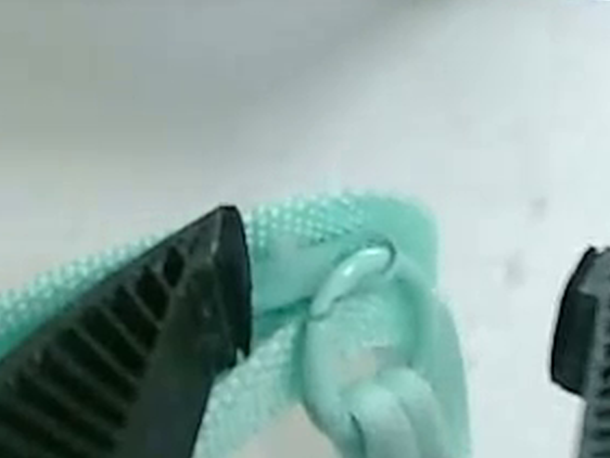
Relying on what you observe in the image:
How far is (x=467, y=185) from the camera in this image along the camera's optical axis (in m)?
0.298

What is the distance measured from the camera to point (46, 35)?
12.37 inches

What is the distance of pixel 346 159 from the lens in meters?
0.301

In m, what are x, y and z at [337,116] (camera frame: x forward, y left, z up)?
(0.305, -0.010, 0.035)

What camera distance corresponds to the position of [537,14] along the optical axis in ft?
1.044

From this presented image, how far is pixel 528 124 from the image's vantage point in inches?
11.99

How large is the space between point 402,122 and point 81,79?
4.05 inches

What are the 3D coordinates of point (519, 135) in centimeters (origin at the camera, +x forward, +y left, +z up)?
(30.3, -6.6, 2.9)

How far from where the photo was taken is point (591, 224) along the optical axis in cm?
29.4

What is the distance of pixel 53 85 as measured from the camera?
30.8cm

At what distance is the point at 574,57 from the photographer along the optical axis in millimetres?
312

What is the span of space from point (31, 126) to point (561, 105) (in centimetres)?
16.5

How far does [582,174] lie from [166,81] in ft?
0.429

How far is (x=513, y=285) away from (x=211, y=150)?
97 mm

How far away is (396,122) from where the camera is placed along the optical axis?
30.4 centimetres

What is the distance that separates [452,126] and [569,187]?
0.126 feet

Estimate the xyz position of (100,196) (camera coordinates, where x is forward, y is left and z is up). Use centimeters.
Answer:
(29.6, 6.1, 1.0)
